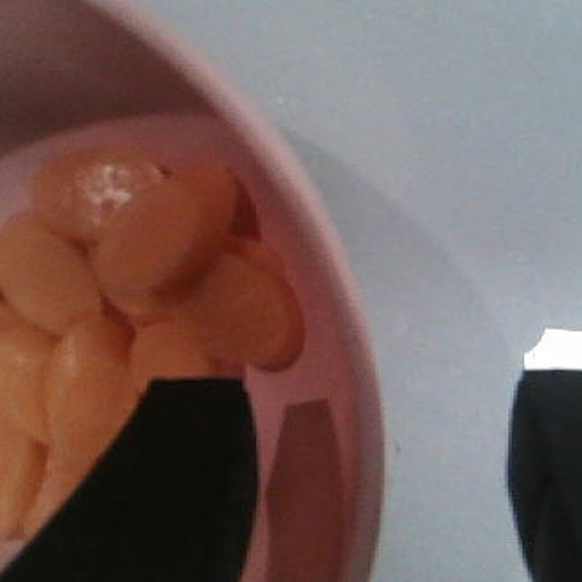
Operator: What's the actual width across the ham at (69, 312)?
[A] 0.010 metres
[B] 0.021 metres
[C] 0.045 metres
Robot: [B] 0.021 metres
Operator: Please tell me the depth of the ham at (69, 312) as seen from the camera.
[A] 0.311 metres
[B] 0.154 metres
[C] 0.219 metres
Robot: [B] 0.154 metres
